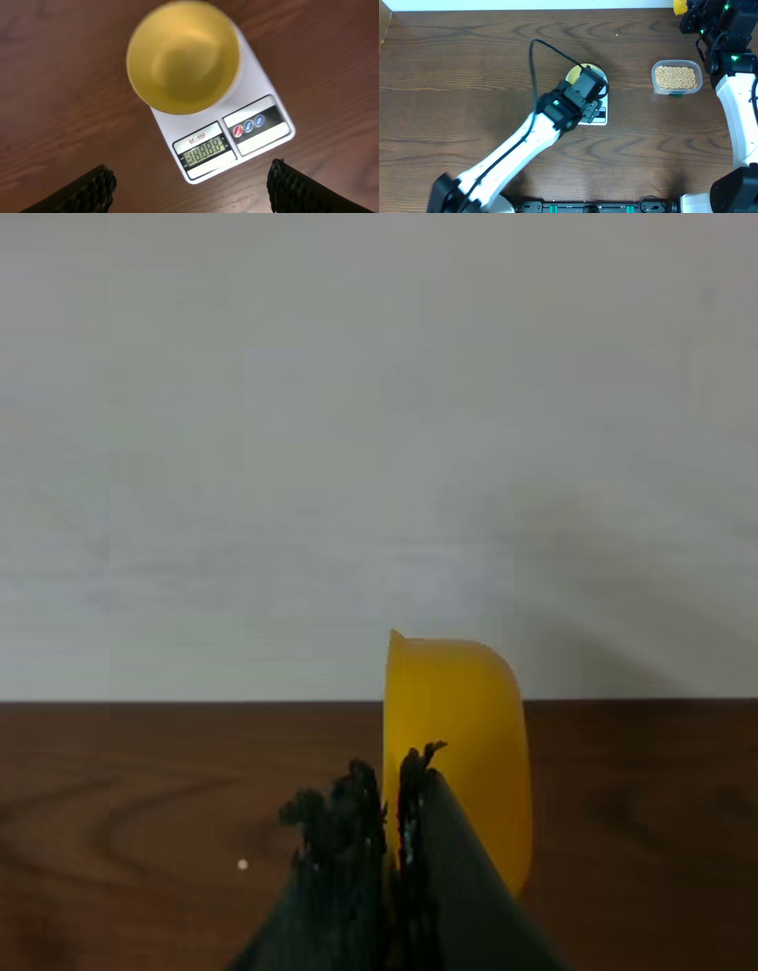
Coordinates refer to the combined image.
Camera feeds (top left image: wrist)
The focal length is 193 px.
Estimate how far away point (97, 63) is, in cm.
31.1
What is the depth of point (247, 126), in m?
0.243
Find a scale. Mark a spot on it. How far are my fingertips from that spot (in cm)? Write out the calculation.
Where the fingertips would meet: at (189, 174), depth ≈ 9.5 cm
Scale: at (246, 89), depth ≈ 24.4 cm
Ahead = object depth - fingertip depth = 24.4 - 9.5 = 14.9 cm
Right of the fingertips ≈ 7.1 cm
Down from the fingertips ≈ -5.6 cm
Total distance = √(ahead² + right² + down²) = √(14.9² + 7.1² + (-5.6)²) = 17.4 cm
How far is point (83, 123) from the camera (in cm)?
30.4
